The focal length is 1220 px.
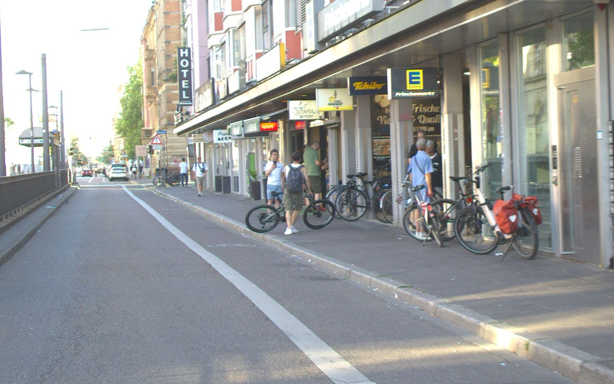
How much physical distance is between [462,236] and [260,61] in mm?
26104

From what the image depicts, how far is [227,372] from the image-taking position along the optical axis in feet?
30.0

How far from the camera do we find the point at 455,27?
16494 mm

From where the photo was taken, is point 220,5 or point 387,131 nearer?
point 387,131

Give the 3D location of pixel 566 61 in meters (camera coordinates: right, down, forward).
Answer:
(3.21, -1.59, 15.04)

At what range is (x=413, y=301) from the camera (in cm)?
1296

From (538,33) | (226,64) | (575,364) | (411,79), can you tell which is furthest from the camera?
(226,64)

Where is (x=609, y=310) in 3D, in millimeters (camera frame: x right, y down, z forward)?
(2702, 1055, 10914)

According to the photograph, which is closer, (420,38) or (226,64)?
(420,38)

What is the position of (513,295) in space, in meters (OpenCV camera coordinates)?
(2.12, 1.05, 12.52)

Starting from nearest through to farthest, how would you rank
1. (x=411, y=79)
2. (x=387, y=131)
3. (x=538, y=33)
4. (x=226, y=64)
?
(x=538, y=33) → (x=411, y=79) → (x=387, y=131) → (x=226, y=64)

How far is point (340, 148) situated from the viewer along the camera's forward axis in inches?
1185

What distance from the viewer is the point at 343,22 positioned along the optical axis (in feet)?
75.5

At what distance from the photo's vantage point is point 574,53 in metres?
14.9

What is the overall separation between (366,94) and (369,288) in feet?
29.5

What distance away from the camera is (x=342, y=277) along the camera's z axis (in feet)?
53.1

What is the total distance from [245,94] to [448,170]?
20.2 metres

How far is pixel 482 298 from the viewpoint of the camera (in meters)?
12.4

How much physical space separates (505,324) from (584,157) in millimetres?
4612

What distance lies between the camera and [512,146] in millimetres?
16677

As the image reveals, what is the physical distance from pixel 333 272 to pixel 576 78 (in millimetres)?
4557

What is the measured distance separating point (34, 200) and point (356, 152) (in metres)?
9.86

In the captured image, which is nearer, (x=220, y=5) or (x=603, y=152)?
(x=603, y=152)
